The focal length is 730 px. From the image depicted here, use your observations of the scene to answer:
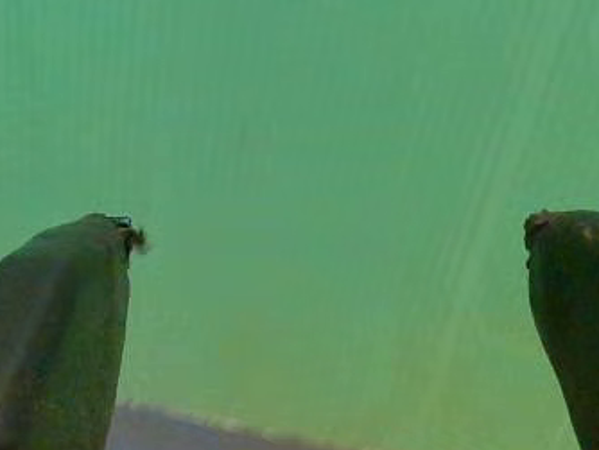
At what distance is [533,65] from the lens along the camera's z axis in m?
0.15

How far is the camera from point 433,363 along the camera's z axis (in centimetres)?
18.8

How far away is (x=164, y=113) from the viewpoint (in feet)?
0.55

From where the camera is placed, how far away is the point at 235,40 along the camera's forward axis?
15.7 cm

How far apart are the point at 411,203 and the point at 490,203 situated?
18 mm

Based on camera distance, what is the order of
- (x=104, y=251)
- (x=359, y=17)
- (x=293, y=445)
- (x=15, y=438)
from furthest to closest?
(x=293, y=445), (x=359, y=17), (x=104, y=251), (x=15, y=438)

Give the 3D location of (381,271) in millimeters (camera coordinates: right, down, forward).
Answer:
(20, 11, 179)

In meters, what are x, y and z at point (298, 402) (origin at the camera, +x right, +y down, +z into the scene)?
(0.000, 0.047, 0.201)

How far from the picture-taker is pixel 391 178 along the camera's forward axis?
16.7cm

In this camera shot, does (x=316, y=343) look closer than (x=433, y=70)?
No

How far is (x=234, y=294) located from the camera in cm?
18.7

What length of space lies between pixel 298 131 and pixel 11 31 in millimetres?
70

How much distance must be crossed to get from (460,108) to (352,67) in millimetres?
25

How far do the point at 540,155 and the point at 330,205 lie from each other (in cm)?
4.8

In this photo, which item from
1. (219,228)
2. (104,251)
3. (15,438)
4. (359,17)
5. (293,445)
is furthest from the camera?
(293,445)

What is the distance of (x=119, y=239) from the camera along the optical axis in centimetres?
9.5

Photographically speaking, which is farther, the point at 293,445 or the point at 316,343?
the point at 293,445

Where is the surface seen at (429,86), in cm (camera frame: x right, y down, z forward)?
(2.8, -3.0, 15.6)

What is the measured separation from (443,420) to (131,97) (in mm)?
115

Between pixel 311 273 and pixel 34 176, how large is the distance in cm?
7.3

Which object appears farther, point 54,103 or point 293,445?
point 293,445

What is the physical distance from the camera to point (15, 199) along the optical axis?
0.18m

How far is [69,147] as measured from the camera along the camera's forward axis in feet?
0.57
